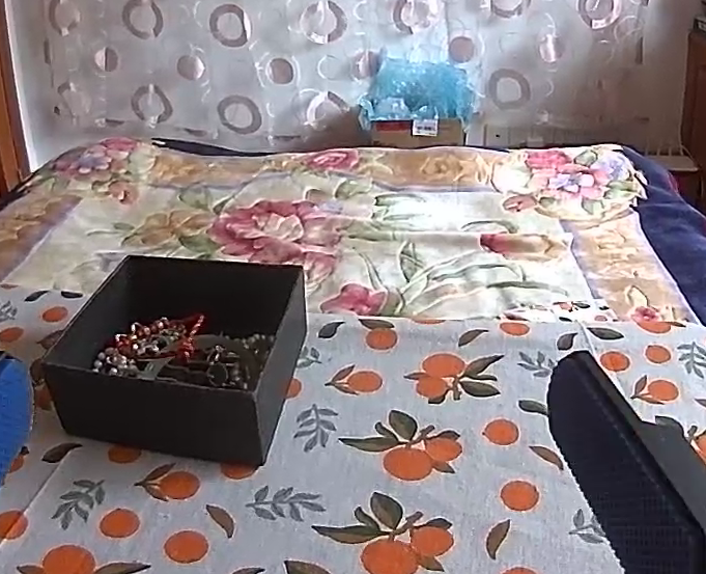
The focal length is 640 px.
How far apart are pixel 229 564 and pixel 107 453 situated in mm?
108

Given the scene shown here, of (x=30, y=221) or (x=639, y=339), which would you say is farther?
(x=30, y=221)

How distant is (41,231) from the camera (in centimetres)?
111.1

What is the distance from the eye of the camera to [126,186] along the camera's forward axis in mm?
1363

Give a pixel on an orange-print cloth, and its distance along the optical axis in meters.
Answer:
(346,571), 0.282 meters

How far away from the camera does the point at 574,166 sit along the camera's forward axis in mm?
1395

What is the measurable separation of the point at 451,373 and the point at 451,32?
6.072 feet

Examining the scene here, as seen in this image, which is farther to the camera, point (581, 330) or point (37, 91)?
point (37, 91)

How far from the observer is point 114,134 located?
87.90 inches

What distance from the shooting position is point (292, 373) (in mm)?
406

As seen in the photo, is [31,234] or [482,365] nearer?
[482,365]

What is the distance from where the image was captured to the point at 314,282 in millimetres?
1035

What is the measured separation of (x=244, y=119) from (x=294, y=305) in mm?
1920

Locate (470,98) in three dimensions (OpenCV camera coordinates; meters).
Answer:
(0.394, -0.610, 2.019)

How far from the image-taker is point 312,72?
6.829 ft

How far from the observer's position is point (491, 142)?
6.952 ft

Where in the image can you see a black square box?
(180, 374)

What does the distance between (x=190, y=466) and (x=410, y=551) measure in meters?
0.129

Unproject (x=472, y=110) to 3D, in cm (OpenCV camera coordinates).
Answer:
(40.3, -57.3, 203.9)
